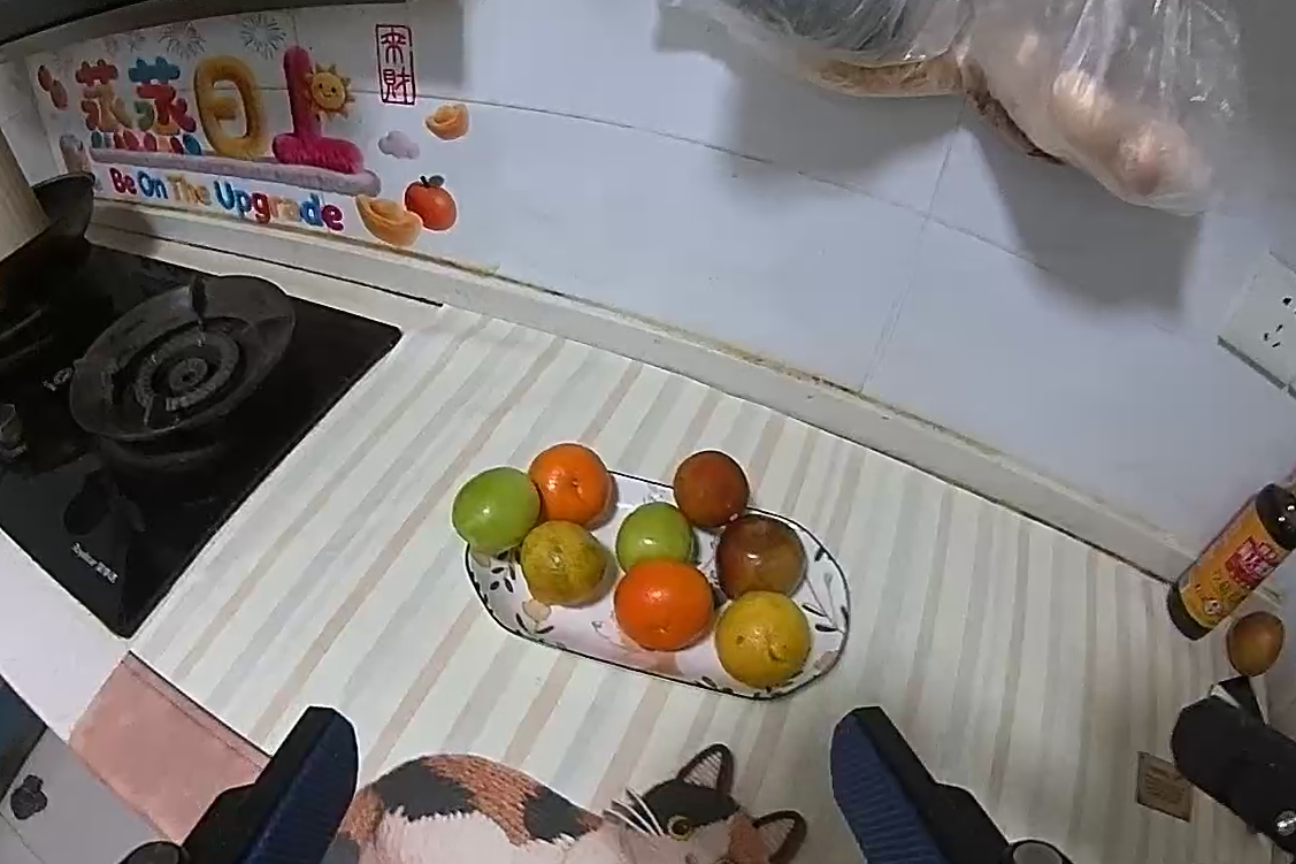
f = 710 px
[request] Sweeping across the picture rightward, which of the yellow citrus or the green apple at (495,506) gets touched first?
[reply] The green apple
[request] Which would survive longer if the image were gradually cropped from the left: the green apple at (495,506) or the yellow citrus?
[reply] The yellow citrus
